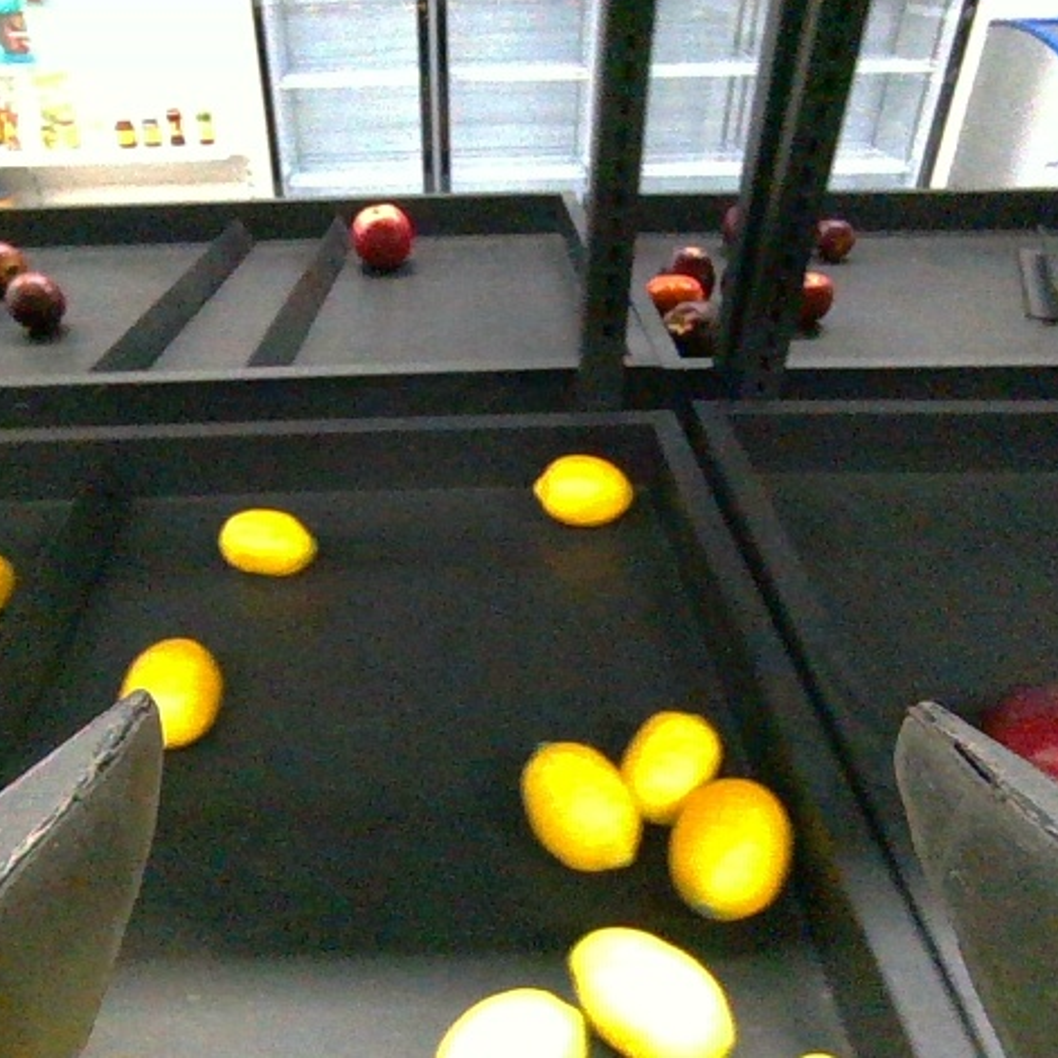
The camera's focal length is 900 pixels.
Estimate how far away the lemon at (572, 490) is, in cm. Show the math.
Physical span ≈ 9.7 cm
Opposite edges: (534, 490), (633, 490)
Span in the image = 633 - 534 = 99 px
Depth = focal length * physical span / span in the image = 900 * 9.7 / 99 = 88.2 cm
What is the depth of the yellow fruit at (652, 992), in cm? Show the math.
Physical span ≈ 7.4 cm
Opposite edges: (577, 992), (723, 992)
Span in the image = 723 - 577 = 146 px
Depth = focal length * physical span / span in the image = 900 * 7.4 / 146 = 45.6 cm
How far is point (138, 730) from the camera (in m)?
0.091
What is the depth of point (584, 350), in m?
0.882
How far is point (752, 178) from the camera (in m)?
0.845
